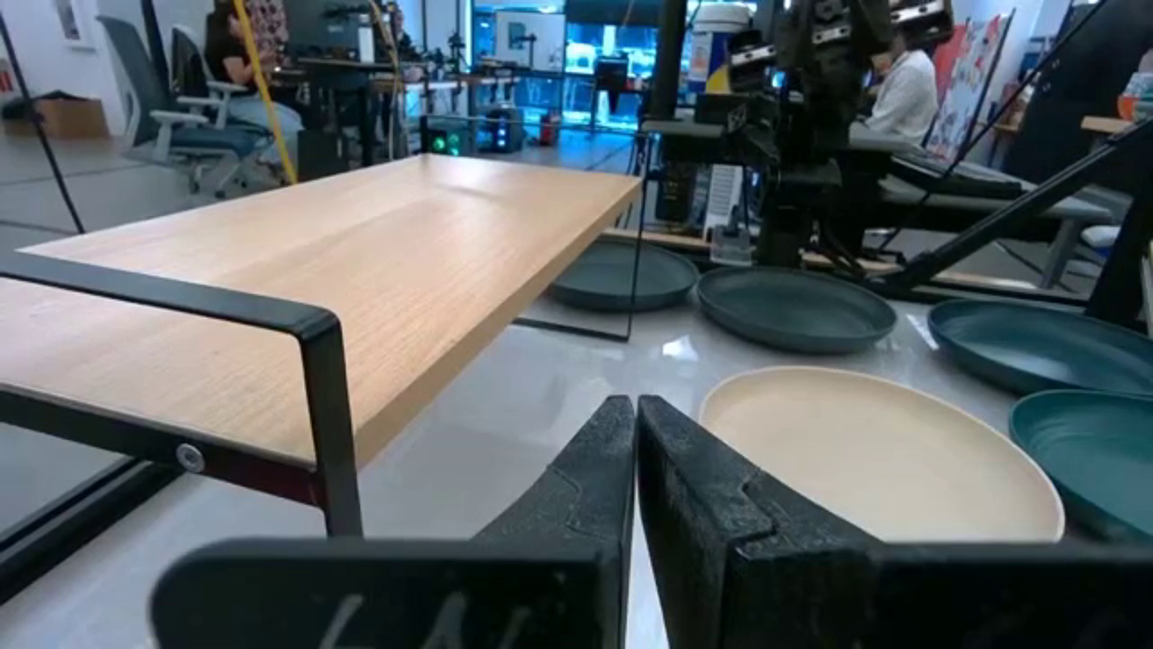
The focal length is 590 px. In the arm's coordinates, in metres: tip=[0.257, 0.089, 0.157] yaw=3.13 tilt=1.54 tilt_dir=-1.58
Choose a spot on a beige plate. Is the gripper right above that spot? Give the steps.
Beige plate: at (872, 449)
Going straight down, the gripper lands at: (624, 537)
Offset right in the image ~ 0.191 m
Offset up in the image ~ 0.237 m
Image right, in the arm's axes = (cos(yaw), sin(yaw)) = (cos(3.13), sin(3.13)) = (-1.000, 0.012)
Image up, in the arm's axes = (-sin(yaw), cos(yaw)) = (-0.012, -1.000)
Move = offset right * image right + offset up * image up = 0.191 * (-1.000, 0.012) + 0.237 * (-0.012, -1.000) = (-0.194, -0.235) m
New position = tip + move = (0.257, 0.089) + (-0.194, -0.235) = (0.063, -0.146) m
Length of the move = sqrt((-0.194)**2 + (-0.235)**2) = 0.305 m
Lined up (within 0.02 m)? 0.305 >= 0.02, so no
